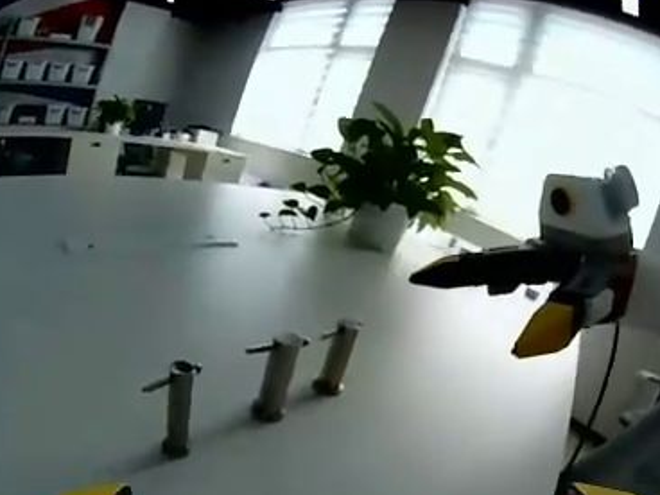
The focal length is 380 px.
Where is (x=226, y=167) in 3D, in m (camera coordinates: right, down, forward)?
(-0.909, -0.737, 3.271)

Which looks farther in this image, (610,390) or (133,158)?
(133,158)

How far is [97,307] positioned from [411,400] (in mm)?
319

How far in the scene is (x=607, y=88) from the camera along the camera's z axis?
1.882 meters

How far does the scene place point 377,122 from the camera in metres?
0.898

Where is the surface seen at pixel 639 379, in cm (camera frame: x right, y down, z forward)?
(188.9, 68.4, 163.8)

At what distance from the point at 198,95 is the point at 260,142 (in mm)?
1760

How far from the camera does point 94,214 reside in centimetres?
59.1

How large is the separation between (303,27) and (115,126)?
221.3 centimetres

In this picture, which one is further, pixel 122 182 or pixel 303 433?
pixel 122 182

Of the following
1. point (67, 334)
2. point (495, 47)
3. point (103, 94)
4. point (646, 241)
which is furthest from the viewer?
point (103, 94)

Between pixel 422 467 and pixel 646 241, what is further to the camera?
pixel 646 241

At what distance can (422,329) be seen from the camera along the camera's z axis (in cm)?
52.1

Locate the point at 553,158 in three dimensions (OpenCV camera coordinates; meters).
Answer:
(1.438, -0.655, 2.156)

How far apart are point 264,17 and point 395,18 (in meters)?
2.088

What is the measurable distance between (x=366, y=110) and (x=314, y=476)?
3122mm

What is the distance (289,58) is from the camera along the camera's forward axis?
12.499 ft

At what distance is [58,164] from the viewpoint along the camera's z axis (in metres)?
2.516

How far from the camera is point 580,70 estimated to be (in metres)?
1.993

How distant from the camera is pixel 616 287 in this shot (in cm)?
24.7

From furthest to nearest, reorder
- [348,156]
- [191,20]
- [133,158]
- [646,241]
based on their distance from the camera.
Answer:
[191,20]
[133,158]
[646,241]
[348,156]

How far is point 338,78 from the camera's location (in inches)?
133.15
